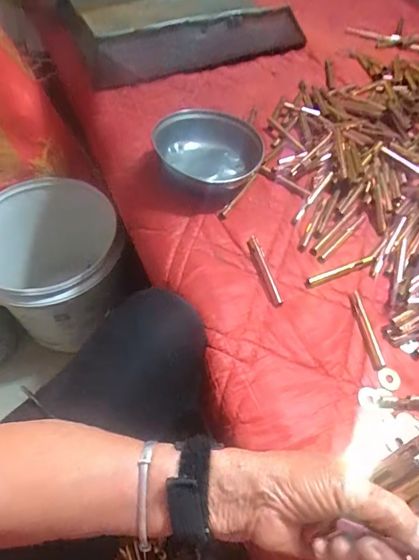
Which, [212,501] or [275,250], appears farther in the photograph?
[275,250]

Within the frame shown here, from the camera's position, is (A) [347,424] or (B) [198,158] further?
(B) [198,158]

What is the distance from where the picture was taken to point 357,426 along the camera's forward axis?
14.73 inches

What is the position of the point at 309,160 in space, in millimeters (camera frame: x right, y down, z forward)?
(135, -161, 544)

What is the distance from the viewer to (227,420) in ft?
1.239

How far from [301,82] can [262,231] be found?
0.326 metres

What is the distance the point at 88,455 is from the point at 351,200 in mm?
419

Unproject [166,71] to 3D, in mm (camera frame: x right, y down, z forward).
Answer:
(-74, -361, 698)

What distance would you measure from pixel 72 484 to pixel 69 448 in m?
0.025

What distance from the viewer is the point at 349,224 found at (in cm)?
50.4

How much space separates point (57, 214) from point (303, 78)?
0.545 m

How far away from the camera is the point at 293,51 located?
70.1cm

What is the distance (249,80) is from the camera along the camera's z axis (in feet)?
2.273

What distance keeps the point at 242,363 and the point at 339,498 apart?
0.165 metres

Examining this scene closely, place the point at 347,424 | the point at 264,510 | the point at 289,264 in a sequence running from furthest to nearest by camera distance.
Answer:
1. the point at 289,264
2. the point at 347,424
3. the point at 264,510

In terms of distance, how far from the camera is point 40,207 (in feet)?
2.727

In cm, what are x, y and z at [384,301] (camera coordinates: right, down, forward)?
(19.5, 2.4, 45.0)

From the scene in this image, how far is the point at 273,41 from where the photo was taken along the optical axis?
27.12 inches

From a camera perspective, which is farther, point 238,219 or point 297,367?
point 238,219

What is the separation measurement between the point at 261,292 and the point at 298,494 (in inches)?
9.08

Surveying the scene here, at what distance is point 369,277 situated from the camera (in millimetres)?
469

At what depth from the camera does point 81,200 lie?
83.5 centimetres

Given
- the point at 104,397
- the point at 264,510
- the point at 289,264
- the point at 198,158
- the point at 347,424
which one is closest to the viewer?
the point at 264,510
